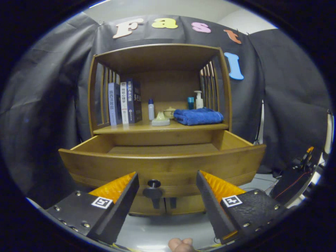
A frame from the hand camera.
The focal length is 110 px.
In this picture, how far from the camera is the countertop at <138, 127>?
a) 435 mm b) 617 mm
a

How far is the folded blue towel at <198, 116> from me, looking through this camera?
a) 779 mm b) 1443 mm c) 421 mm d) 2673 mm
c

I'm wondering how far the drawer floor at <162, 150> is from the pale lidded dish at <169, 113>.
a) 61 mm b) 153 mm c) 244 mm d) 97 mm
c

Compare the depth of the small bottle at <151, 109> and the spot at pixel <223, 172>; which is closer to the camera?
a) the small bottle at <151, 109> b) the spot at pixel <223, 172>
b

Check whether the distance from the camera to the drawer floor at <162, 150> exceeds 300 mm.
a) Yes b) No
a

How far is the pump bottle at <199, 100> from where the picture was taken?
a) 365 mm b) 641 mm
b

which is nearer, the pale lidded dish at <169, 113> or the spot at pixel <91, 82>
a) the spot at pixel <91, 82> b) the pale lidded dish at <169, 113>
a

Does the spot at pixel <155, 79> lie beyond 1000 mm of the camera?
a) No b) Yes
a

